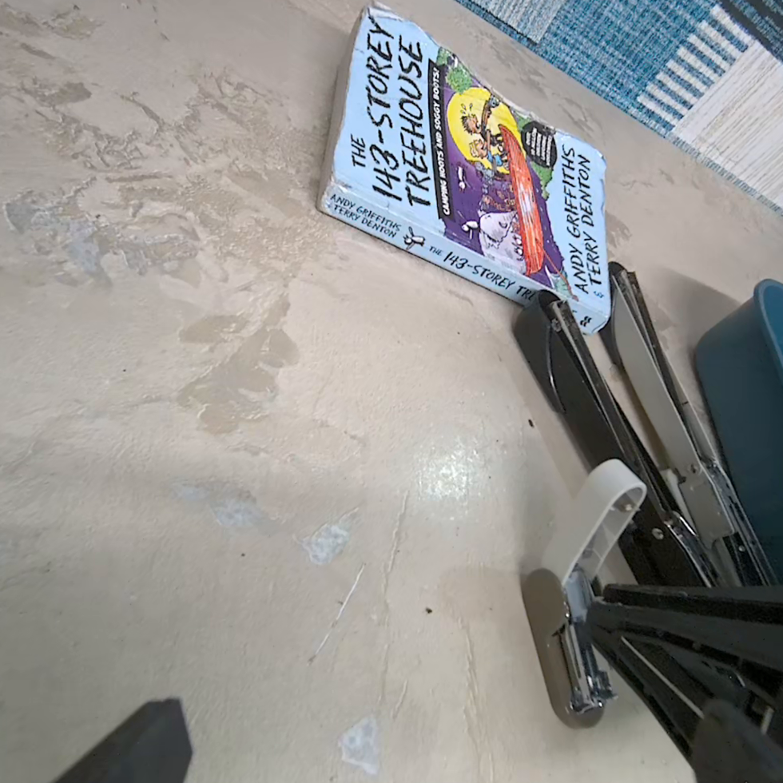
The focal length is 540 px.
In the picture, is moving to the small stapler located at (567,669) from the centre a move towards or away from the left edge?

away from

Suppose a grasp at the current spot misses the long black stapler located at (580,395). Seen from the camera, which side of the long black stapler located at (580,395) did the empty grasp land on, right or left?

left

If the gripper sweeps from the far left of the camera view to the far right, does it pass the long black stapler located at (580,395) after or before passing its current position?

after

